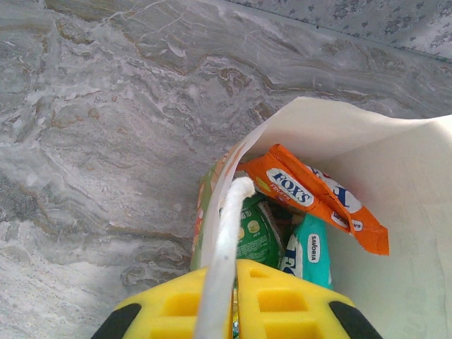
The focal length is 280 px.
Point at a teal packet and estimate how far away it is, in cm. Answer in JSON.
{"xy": [306, 261], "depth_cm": 23.4}
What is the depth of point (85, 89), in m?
0.37
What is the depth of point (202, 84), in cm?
41.9
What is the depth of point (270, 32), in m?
0.48
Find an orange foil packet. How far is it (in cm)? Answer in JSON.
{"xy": [283, 178], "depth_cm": 21.0}
